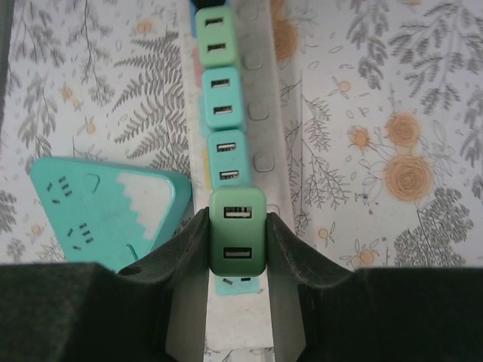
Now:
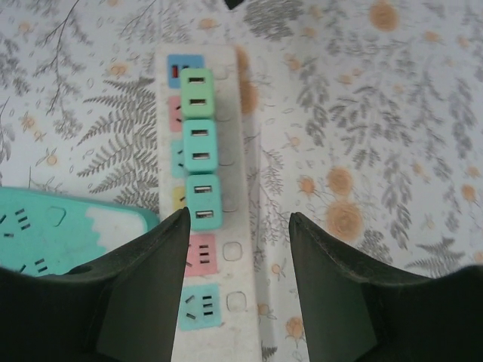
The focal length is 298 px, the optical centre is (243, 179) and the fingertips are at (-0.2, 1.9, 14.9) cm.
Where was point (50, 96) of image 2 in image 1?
[84, 64]
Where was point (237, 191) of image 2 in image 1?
[272, 148]
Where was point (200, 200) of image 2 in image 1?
[223, 159]
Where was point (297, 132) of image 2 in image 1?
[348, 74]
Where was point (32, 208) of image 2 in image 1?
[72, 175]
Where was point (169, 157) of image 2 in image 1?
[197, 115]
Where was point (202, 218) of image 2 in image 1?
[228, 179]
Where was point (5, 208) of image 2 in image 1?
[50, 176]
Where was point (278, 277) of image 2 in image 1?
[325, 242]
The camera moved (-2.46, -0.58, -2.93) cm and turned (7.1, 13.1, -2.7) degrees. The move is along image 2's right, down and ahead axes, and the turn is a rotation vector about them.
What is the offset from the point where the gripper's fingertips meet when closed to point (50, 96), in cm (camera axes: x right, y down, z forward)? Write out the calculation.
Same point in image 1: (84, 64)
Lens distortion: small
Without the rotation = (84, 64) rotated by (-7.1, -13.1, 2.7) degrees = (-1, 80)
Disparity in x = -1 − 50 = -51 px
Pixels from centre = -1 − 243 = -244 px
Depth = (focal length × move right − pixels from centre × move ahead) / disparity = (298 × (-2.46) − (-244) × (-2.93)) / (-51) = (-733.08 − 714.92) / (-51) = -1448 / (-51) = 28.4 cm
Right of the camera ≈ -18.6 cm
Down from the camera ≈ -8.0 cm
From the fingertips = (right, down, depth) − fingertips = (-18.6, -8.0, 28.4) − (-0.2, 1.9, 14.9) = (-18.4, -9.9, 13.5) cm
Would the fingertips close on that exact spot? no
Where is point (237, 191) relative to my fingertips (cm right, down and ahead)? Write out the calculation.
Same point in image 1: (272, 148)
Lens distortion: small
Without the rotation = (272, 148) rotated by (-7.1, -13.1, 2.7) degrees = (204, 185)
Disparity in x = 204 − 237 = -33 px
Pixels from centre = 204 − 243 = -39 px
Depth = (focal length × move right − pixels from centre × move ahead) / disparity = (298 × (-2.46) − (-39) × (-2.93)) / (-33) = (-733.08 − 114.27) / (-33) = -847.35 / (-33) = 25.7 cm
Right of the camera = (x − centre x) × depth / focal length = (237 − 243) × 25.7 / 298 = -0.5 cm
Down from the camera = (y − centre y) × depth / focal length = (191 − 179) × 25.7 / 298 = 1.0 cm
From the fingertips = (right, down, depth) − fingertips = (-0.5, 1.0, 25.7) − (-0.2, 1.9, 14.9) = (-0.3, -0.9, 10.8) cm
Would the fingertips close on that exact spot? no
